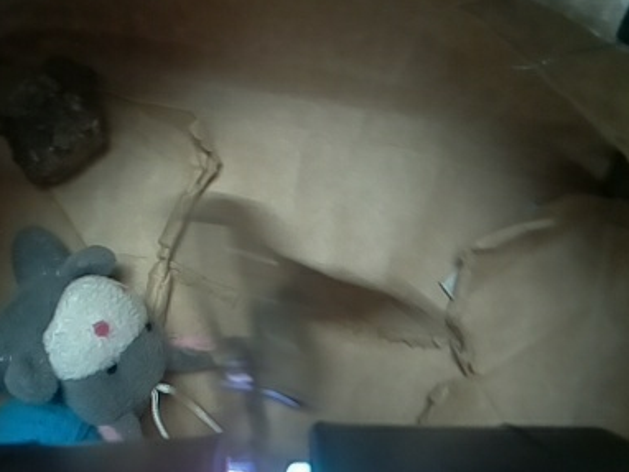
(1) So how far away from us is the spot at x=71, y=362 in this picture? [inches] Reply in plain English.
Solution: The spot at x=71, y=362 sits 5.4 in from the camera.
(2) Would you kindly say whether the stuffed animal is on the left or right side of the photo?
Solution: On the left side.
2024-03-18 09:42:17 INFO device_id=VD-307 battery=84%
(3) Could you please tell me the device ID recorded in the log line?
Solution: VD-307
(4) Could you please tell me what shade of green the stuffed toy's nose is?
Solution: The nose is pink, not green.
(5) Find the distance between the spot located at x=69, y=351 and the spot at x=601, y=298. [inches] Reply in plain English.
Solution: The spot at x=601, y=298 lies at a distance from the spot located at x=69, y=351 of about 7.1 in.
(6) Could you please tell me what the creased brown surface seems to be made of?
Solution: It seems to be made of brown paper.
